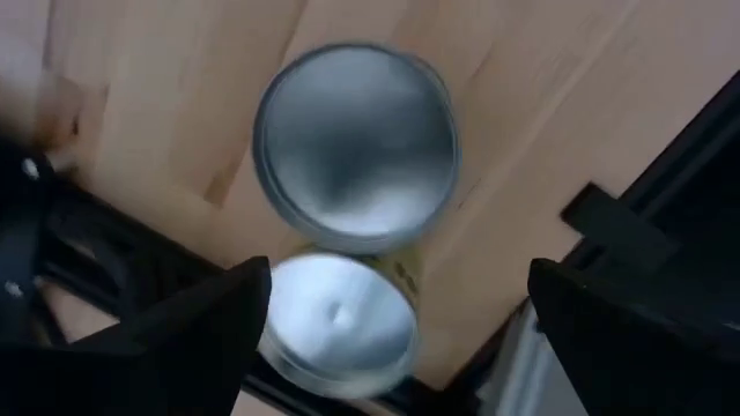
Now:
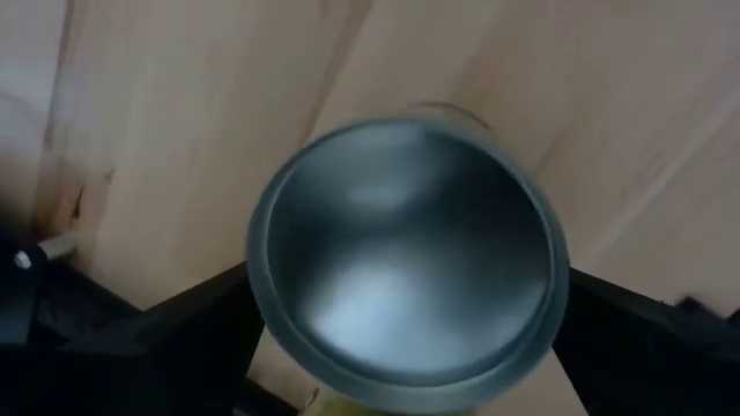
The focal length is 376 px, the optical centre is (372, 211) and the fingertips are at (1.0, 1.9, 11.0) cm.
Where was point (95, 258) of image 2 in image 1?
[94, 175]
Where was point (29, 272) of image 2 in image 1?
[34, 185]
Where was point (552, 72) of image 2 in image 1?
out of view
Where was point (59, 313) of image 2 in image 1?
[69, 217]
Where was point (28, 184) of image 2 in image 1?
[29, 102]
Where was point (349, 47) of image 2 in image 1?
out of view
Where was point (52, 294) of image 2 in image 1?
[57, 206]
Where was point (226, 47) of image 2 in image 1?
out of view
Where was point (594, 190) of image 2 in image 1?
[515, 98]
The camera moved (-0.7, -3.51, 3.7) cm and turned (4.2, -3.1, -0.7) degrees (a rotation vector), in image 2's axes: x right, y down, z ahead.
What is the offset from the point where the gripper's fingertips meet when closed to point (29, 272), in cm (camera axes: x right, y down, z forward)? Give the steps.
Same point in image 1: (34, 185)
Lens distortion: small
Corrected for the turn = (34, 185) rotated by (-4.2, 3.1, 0.7) degrees = (70, 209)
Parallax in y = 209 - 272 = -63 px
Pixels from centre = 209 - 211 = -2 px
Depth = (focal length · move down - pixels from centre · move ahead) / parallax = (376 · (-3.51) - (-2) · 3.7) / (-63) = (-1319.76 - (-7.4)) / (-63) = -1312.36 / (-63) = 20.8 cm
Right of the camera ≈ -19.3 cm
Down from the camera ≈ 3.4 cm
Offset = (right, down, depth) - fingertips = (-19.3, 3.4, 20.8) - (1.0, 1.9, 11.0) = (-20.3, 1.5, 9.8) cm
Between the fingers? no
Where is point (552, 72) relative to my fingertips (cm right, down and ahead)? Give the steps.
Same point in image 1: out of view, so can't triangulate
Depth ≈ 14.3 cm
Right of the camera = (x - centre x) · depth / focal length = (552 - 372) · 14.3 / 376 = 6.8 cm
Down from the camera = (y - centre y) · depth / focal length = (72 - 211) · 14.3 / 376 = -5.3 cm
Offset = (right, down, depth) - fingertips = (6.8, -5.3, 14.3) - (1.0, 1.9, 11.0) = (5.8, -7.2, 3.3) cm
Between the fingers? no
